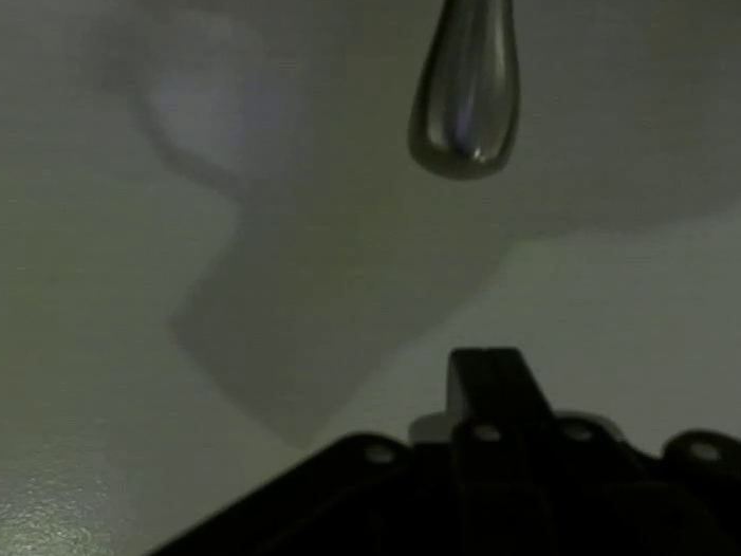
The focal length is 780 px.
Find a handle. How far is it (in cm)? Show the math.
Location: (466, 110)
Edge pixels: (430, 50), (517, 65)
Size in pixels = √((517 - 430)² + (65 - 50)²) = 88 px
Physical size ≈ 2.1 cm
Depth = focal length × physical size / size in pixels = 780 × 2.1 / 88 = 18.6 cm
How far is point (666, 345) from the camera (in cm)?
38.0
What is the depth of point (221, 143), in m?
0.322
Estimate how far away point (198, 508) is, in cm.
35.4
